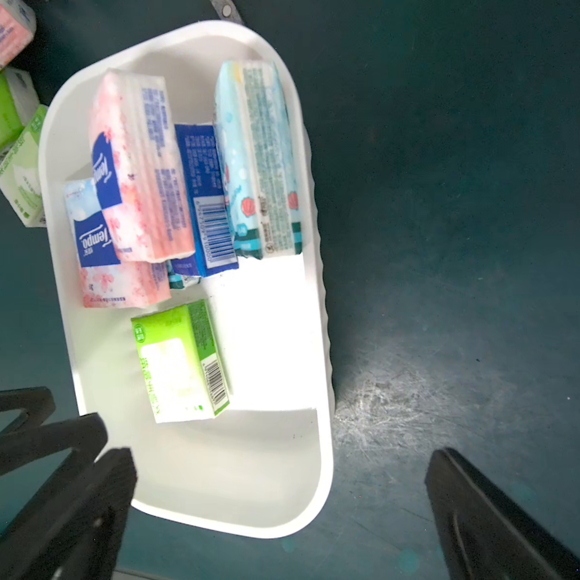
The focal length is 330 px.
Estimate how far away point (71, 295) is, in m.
0.208
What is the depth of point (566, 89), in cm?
16.5
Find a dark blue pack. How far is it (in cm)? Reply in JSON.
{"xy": [205, 202], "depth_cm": 17.8}
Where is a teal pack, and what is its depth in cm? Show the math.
Pixel: (256, 162)
Opposite edges: (221, 163), (293, 153)
Apparent size = √((293 − 221)² + (163 − 153)²) = 73 px
Actual size ≈ 3.2 cm
Distance from the camera = focal length × actual size ÷ apparent size = 330 × 3.2 ÷ 73 = 14.5 cm
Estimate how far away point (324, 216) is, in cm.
21.3
